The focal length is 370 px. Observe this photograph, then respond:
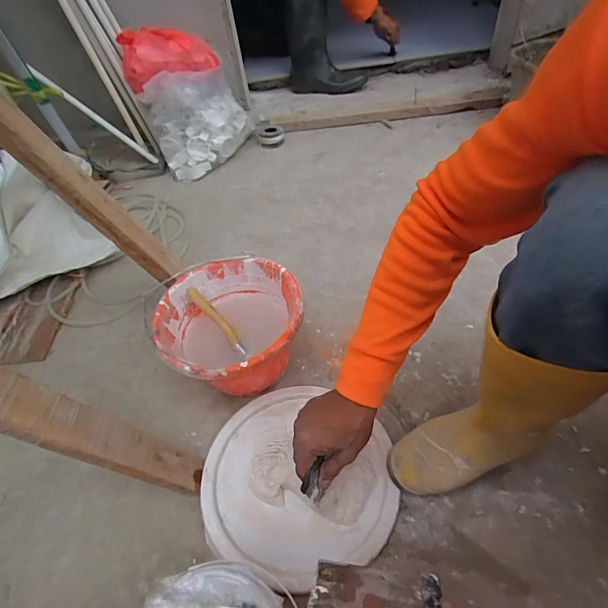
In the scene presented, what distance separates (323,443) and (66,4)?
1.225 metres

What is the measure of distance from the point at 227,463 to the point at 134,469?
5.59 inches

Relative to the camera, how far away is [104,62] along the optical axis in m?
1.100

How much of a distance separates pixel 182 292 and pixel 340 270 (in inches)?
14.59

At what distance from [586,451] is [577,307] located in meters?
0.462

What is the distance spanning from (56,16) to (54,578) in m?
1.244

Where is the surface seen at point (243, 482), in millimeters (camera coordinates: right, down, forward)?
(-91, 273, 550)

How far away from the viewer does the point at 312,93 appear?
4.750 ft

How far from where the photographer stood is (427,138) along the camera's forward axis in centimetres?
124.0

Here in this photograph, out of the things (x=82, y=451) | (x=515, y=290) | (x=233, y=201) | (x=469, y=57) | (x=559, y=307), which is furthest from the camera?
(x=469, y=57)

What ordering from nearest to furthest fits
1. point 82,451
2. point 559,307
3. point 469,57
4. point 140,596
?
point 559,307 → point 82,451 → point 140,596 → point 469,57

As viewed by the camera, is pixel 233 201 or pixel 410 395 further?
pixel 233 201

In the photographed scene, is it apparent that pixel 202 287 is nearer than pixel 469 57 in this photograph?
Yes

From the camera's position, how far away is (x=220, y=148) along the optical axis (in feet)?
3.915

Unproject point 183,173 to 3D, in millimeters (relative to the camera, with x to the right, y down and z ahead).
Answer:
(-366, -392, 1179)

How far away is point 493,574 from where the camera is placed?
0.452 metres

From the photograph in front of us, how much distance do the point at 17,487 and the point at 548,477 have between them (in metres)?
0.824

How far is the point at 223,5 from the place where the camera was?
3.937 ft

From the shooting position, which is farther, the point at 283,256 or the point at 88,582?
the point at 283,256

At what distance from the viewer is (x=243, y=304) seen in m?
0.733

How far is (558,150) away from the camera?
0.791 ft

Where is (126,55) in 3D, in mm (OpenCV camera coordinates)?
(-484, -672, 1088)

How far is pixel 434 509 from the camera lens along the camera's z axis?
51.2 cm
